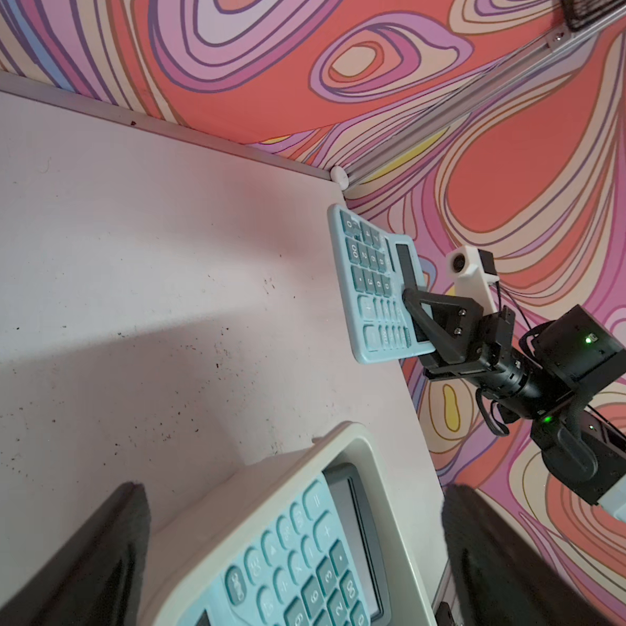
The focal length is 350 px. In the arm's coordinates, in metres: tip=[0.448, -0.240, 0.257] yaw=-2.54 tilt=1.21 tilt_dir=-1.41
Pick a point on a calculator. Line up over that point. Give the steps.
Calculator: pixel (370, 290)
Going straight down, the gripper lands at: (36, 521)
Error right in the image ≈ 0.120 m
Error up in the image ≈ 0.145 m
Image right, in the arm's axes = (cos(yaw), sin(yaw)) = (cos(-2.54), sin(-2.54)) = (-0.824, -0.566)
Image up, in the arm's axes = (-sin(yaw), cos(yaw)) = (0.566, -0.824)
Move = error right × image right + error up × image up = 0.120 × (-0.824, -0.566) + 0.145 × (0.566, -0.824) = (-0.017, -0.187) m
New position = tip + move = (0.448, -0.240) + (-0.017, -0.187) = (0.431, -0.427) m
Distance to move = √((-0.017)² + (-0.187)²) = 0.188 m
Lined up already (within 0.02 m)? 0.188 ≥ 0.02, so no
